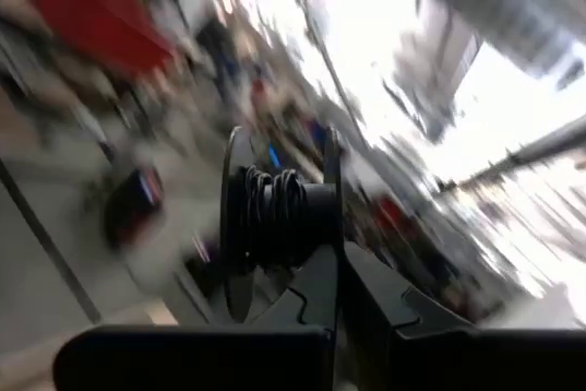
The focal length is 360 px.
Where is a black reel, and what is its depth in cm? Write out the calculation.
Position in the image: (278, 209)
Edges: (220, 224), (339, 224)
Size in the image = 339 − 220 = 119 px
True size ≈ 3.7 cm
Depth = focal length × true size ÷ size in the image = 360 × 3.7 ÷ 119 = 11.2 cm
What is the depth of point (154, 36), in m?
1.434
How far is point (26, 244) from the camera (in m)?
1.752
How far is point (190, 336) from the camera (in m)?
0.036
